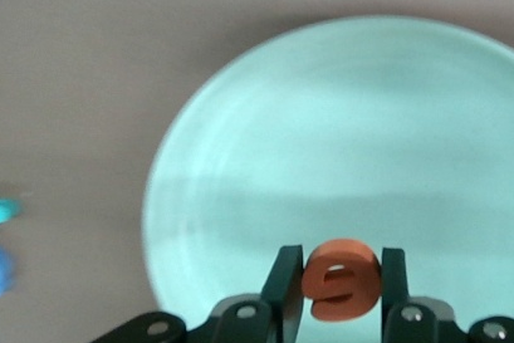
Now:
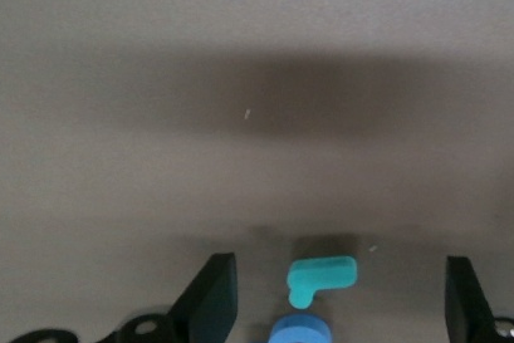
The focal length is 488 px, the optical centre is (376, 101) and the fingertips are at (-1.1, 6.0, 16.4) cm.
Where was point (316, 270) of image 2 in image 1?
out of view
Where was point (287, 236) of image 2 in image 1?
out of view
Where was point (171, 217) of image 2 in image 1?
out of view
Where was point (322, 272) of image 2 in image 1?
out of view
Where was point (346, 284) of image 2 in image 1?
[1, 220]
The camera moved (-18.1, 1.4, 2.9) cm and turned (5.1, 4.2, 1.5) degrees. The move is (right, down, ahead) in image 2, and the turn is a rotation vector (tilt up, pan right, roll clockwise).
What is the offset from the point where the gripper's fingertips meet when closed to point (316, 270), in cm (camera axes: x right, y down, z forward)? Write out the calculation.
Same point in image 1: out of view, so can't triangulate
Estimated depth ≈ 17.8 cm
Right of the camera = (x - centre x) × depth / focal length = (316 - 376) × 17.8 / 488 = -2.2 cm
Down from the camera = (y - centre y) × depth / focal length = (270 - 101) × 17.8 / 488 = 6.2 cm
Offset = (right, down, depth) - fingertips = (-2.2, 6.2, 17.8) - (-1.1, 6.0, 16.4) = (-1.1, 0.2, 1.4) cm
Between the fingers? maybe
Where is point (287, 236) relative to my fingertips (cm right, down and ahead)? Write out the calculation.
Same point in image 1: out of view, so can't triangulate
Estimated depth ≈ 18.3 cm
Right of the camera = (x - centre x) × depth / focal length = (287 - 376) × 18.3 / 488 = -3.3 cm
Down from the camera = (y - centre y) × depth / focal length = (236 - 101) × 18.3 / 488 = 5.1 cm
Offset = (right, down, depth) - fingertips = (-3.3, 5.1, 18.3) - (-1.1, 6.0, 16.4) = (-2.2, -0.9, 1.9) cm
Between the fingers? no
